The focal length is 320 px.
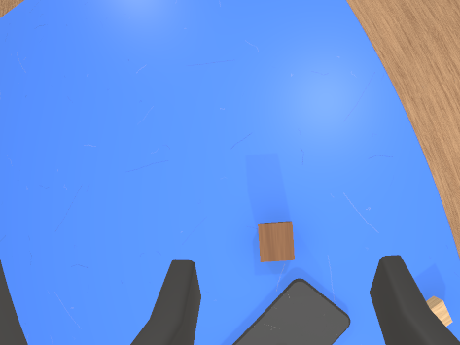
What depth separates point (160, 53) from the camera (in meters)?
0.367

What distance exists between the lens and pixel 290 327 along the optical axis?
0.295m

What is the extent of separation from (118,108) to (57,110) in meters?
0.095

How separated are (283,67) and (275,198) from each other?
0.473ft

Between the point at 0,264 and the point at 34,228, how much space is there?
306 millimetres

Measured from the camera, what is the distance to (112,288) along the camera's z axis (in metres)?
0.337

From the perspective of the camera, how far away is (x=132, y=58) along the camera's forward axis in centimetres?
37.2

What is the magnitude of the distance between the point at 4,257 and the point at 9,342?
10.12 inches

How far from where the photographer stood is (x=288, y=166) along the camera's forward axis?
0.325m

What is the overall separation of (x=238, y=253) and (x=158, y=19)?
299mm

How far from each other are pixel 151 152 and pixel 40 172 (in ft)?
0.536

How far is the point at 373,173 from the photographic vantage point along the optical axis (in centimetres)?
31.0

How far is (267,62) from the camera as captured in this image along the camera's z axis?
34.4 centimetres

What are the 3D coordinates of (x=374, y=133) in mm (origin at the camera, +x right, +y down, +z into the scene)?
(152, -42, 315)

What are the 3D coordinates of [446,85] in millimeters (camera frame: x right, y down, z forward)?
(967, -402, 1193)

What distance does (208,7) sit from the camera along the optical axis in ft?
1.202

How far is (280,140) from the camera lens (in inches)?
13.00

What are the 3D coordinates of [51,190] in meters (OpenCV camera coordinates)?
(-0.227, 0.022, 0.366)
